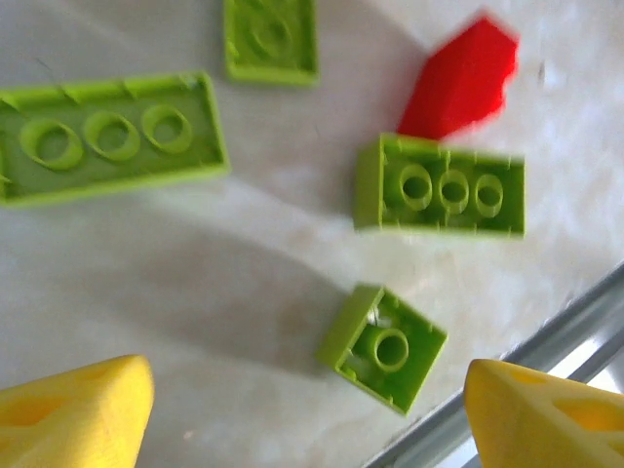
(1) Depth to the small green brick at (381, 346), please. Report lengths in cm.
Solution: 13.3 centimetres
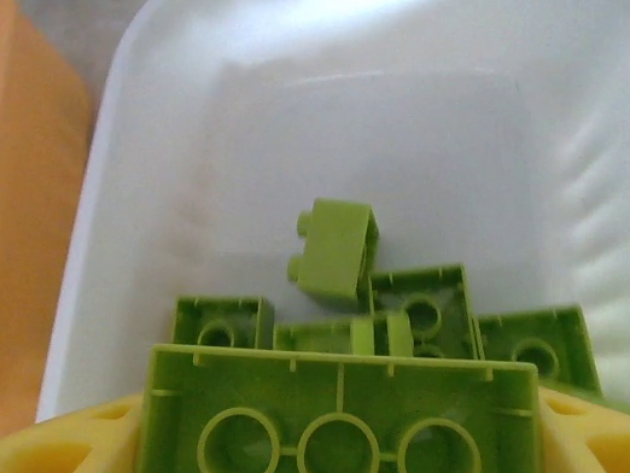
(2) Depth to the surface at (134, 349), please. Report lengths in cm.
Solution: 15.4 centimetres
